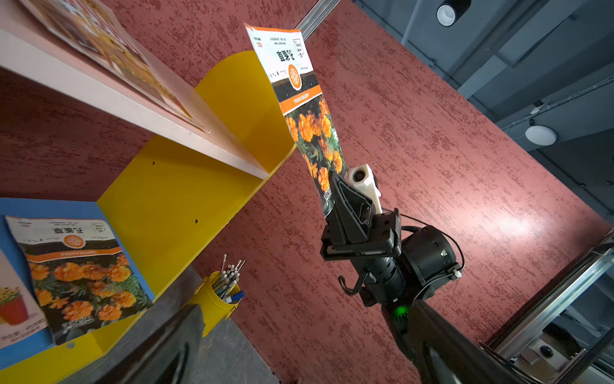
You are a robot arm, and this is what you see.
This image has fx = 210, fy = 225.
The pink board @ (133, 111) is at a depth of 12.2 cm.
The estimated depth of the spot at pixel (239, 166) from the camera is 24.9 cm.
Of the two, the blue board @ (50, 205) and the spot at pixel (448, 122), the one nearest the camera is the blue board @ (50, 205).
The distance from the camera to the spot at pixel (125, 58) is 16.4 cm.
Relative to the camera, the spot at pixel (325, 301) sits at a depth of 67.3 cm.
